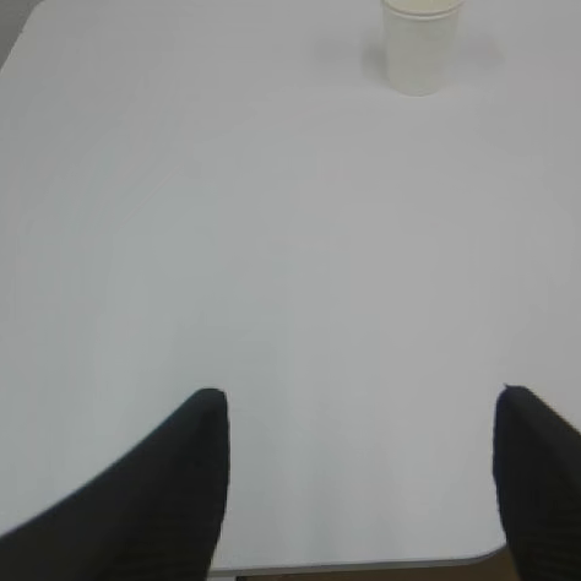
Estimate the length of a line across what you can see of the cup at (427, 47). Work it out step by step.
True size ≈ 6.1 cm
Endpoints: (384, 47), (452, 47)
Apparent size = 452 − 384 = 68 px
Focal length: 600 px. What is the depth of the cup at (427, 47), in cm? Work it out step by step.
Depth = focal length × true size ÷ apparent size = 600 × 6.1 ÷ 68 = 53.8 cm
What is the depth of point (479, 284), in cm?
41.6
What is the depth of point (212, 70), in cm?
58.0
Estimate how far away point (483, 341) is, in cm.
38.8
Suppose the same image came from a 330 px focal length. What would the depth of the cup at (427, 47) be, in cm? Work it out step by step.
Depth = focal length × true size ÷ apparent size = 330 × 6.1 ÷ 68 = 29.6 cm
